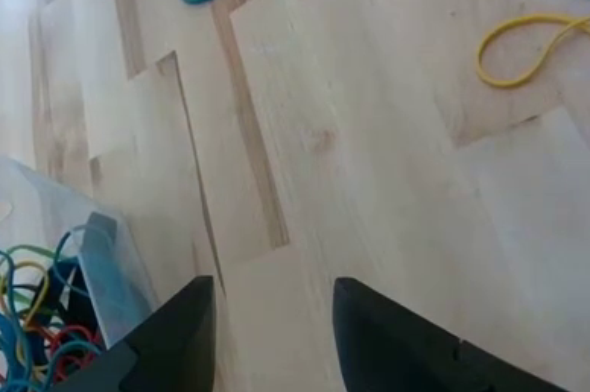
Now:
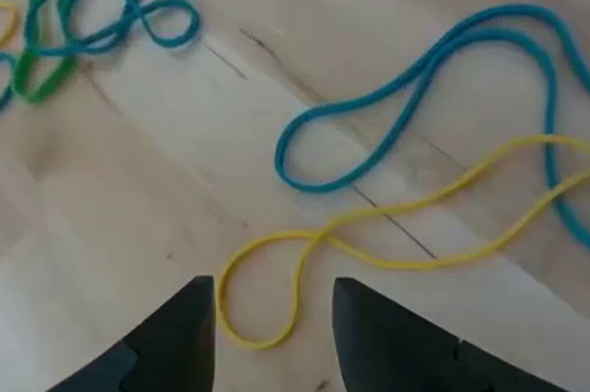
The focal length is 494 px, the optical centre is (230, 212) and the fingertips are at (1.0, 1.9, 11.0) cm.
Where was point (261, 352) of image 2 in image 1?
[497, 89]
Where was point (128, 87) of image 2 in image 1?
out of view
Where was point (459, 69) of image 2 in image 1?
out of view
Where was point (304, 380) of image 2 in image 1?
[520, 111]
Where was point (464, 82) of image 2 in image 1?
out of view
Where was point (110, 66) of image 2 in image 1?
out of view
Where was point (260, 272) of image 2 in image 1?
[520, 40]
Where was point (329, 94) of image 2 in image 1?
out of view
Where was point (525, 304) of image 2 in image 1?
out of view
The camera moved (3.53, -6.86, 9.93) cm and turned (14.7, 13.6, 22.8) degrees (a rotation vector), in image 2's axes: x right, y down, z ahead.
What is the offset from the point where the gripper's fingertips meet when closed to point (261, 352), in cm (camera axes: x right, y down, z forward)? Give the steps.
Same point in image 1: (497, 89)
Lens distortion: small
With the camera's turn undone = (497, 89) rotated by (-14.7, -13.6, -22.8) degrees = (319, 160)
Shift in y = 160 - 352 = -192 px
Pixels from centre = 160 - 212 = -52 px
Depth = (focal length * move down - pixels from centre * move ahead) / shift = (494 * (-6.86) - (-52) * 9.93) / (-192) = (-3388.84 - (-516.36)) / (-192) = -2872.48 / (-192) = 15.0 cm
Right of the camera = (x - centre x) * depth / focal length = (261 - 230) * 15.0 / 494 = 0.9 cm
Down from the camera = (y - centre y) * depth / focal length = (352 - 212) * 15.0 / 494 = 4.3 cm
From the fingertips = (right, down, depth) - fingertips = (0.9, 4.3, 15.0) - (1.0, 1.9, 11.0) = (-0.1, 2.4, 4.0) cm
Would closing now pinch that exact spot? no
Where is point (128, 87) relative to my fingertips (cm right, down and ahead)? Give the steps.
Same point in image 1: out of view, so can't triangulate
Depth: about 19.3 cm
Right of the camera = (x - centre x) * depth / focal length = (128 - 230) * 19.3 / 494 = -4.0 cm
Down from the camera = (y - centre y) * depth / focal length = (87 - 212) * 19.3 / 494 = -4.9 cm
From the fingertips = (right, down, depth) - fingertips = (-4.0, -4.9, 19.3) - (1.0, 1.9, 11.0) = (-5.0, -6.8, 8.3) cm
Would closing now pinch that exact spot? no
